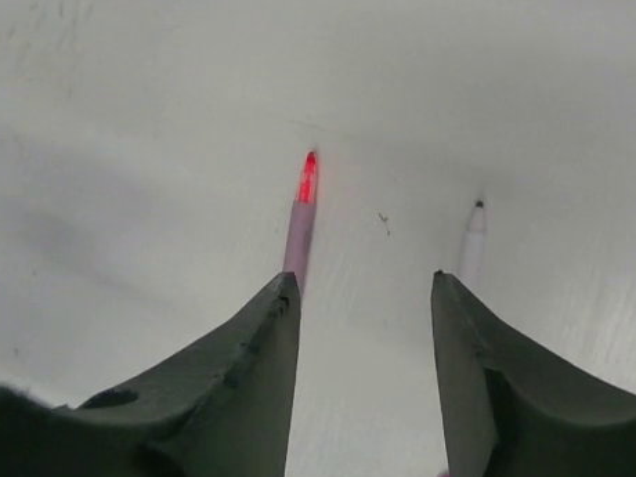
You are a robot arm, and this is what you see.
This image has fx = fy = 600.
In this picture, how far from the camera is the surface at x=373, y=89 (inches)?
That's 11.7 inches.
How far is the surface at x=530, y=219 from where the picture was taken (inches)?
Around 10.7 inches.
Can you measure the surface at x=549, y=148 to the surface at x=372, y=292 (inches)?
Estimated: 4.3 inches.
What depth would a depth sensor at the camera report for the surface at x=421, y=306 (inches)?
It's 11.4 inches away.
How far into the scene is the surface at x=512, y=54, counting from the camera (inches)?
I'd estimate 10.8 inches.
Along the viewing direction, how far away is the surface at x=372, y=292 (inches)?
It's roughly 11.8 inches from the lens.
